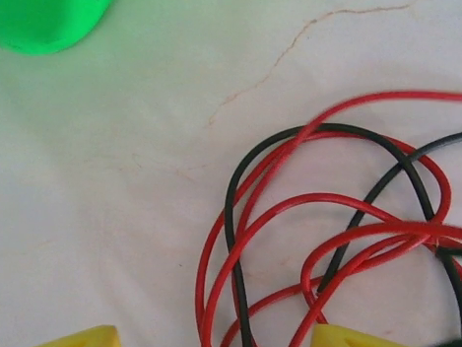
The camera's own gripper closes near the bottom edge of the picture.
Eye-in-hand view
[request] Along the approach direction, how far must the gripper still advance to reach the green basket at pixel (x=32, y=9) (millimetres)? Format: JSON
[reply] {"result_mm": 89}
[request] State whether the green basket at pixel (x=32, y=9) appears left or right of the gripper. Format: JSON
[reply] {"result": "left"}
